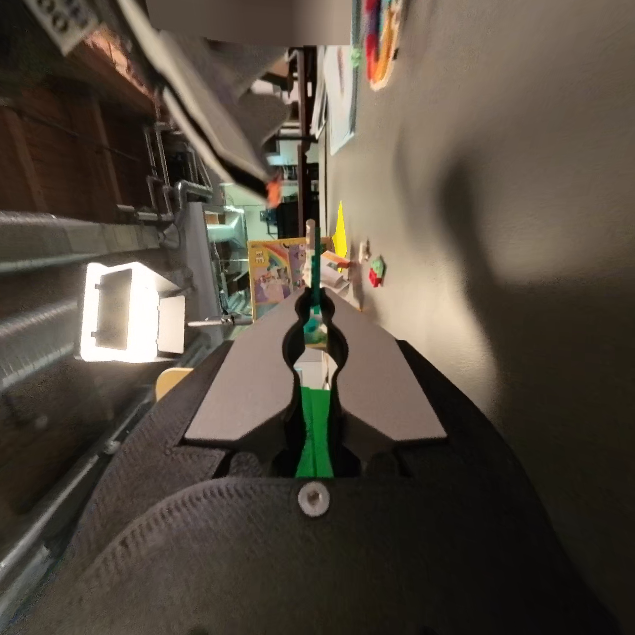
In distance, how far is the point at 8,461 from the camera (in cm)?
219.3

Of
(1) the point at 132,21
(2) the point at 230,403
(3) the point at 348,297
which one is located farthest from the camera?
(3) the point at 348,297

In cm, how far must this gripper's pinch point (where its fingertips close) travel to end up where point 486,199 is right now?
9.0

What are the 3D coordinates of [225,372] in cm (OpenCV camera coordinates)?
(-2.8, 1.7, 8.3)

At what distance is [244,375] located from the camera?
0.081 metres

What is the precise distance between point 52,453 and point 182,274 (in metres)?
2.995

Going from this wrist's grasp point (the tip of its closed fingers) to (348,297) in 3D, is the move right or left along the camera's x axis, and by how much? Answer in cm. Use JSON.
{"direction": "right", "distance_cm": 3.6}

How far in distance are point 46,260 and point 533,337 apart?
321.9 centimetres

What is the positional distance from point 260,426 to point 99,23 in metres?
0.259

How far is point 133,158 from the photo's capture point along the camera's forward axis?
3898mm

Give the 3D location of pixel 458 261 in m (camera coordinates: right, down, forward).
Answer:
(0.051, -0.020, 0.097)

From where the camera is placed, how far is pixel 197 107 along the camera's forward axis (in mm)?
114

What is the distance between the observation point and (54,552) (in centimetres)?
121.5

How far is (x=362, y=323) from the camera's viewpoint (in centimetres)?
10.5

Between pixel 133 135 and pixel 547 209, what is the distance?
581.7cm

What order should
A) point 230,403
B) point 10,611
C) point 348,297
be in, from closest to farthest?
1. point 230,403
2. point 348,297
3. point 10,611

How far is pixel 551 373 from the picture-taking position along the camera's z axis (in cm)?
6.2

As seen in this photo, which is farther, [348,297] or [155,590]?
[348,297]

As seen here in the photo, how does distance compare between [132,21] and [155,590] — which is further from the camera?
[132,21]

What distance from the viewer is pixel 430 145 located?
0.374 feet

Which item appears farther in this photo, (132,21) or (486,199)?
(132,21)

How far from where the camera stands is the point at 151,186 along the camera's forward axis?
4.283 metres

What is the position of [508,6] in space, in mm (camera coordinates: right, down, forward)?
(51, -83, 71)

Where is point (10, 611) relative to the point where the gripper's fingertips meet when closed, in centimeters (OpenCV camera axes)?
(-197.6, 191.0, 156.4)

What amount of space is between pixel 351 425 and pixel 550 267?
0.061 m

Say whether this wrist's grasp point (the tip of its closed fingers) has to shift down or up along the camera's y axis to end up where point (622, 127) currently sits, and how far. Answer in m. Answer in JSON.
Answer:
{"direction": "up", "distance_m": 0.019}
